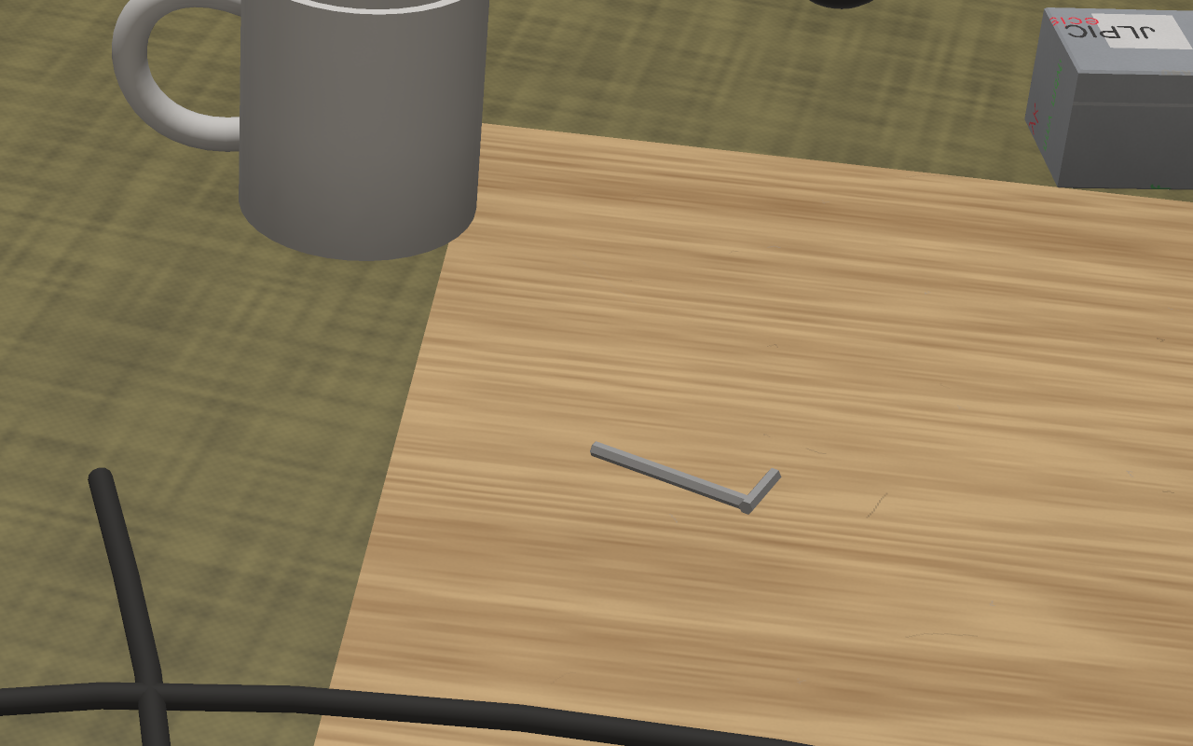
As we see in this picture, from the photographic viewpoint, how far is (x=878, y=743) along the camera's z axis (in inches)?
26.08

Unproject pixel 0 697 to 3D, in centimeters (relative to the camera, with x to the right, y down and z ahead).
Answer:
(-13.2, 7.2, 64.4)

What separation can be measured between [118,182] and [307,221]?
6.9 centimetres

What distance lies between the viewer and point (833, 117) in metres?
0.92

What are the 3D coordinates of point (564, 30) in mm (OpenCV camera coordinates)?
(-11, -113, 960)

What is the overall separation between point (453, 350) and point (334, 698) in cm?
15.9

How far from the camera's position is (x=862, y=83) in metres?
0.94

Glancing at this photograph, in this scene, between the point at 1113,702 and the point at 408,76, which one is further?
the point at 408,76

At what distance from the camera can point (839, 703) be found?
674mm

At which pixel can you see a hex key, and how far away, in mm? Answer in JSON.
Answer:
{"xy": [688, 479], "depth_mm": 739}

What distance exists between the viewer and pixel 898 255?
85.0 cm

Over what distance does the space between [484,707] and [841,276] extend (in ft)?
0.76

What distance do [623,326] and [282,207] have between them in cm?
10.3

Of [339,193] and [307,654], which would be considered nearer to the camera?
[307,654]

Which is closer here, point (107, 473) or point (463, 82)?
point (107, 473)

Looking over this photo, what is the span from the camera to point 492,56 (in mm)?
940

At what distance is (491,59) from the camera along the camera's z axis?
93.9cm

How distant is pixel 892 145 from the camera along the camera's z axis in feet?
2.99
